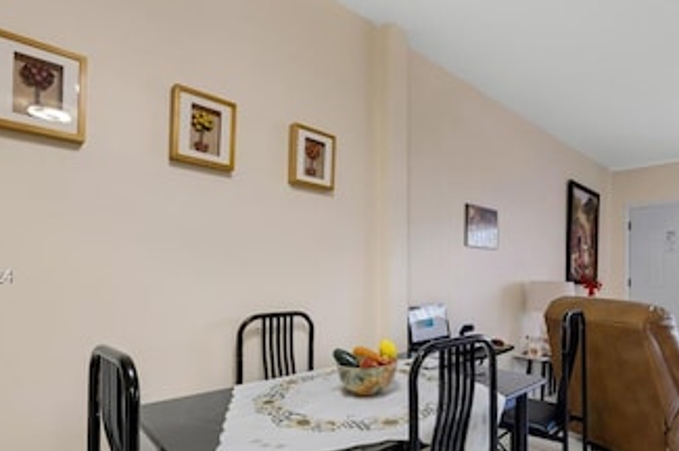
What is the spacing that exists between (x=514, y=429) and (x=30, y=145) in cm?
192

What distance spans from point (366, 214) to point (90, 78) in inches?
52.3

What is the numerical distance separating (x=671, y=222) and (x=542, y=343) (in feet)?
9.11

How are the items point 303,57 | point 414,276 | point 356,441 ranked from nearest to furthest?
point 356,441
point 303,57
point 414,276

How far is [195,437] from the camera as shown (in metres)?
1.19

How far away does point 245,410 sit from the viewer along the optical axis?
1.38m

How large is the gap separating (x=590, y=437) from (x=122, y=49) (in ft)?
10.3

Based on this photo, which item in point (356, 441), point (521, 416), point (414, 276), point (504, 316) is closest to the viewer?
point (356, 441)

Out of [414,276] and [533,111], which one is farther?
[533,111]

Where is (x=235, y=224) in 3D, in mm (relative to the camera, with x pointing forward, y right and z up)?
(2018, -410, -22)

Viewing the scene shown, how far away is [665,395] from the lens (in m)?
1.90

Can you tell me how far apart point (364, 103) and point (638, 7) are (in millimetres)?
1530

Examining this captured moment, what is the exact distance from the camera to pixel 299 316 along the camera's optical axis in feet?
6.95

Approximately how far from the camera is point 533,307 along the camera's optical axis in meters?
3.35

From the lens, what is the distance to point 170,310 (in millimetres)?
1801

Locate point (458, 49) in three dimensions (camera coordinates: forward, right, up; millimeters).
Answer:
(2822, 809, 1090)

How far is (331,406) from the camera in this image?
1.37m

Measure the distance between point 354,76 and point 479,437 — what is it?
2000mm

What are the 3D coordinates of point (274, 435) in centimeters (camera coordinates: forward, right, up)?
(115, -16, -57)

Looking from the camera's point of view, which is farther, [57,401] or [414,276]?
[414,276]

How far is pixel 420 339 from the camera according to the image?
2.55m

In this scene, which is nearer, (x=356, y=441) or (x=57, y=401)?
(x=356, y=441)

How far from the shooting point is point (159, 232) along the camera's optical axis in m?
1.81
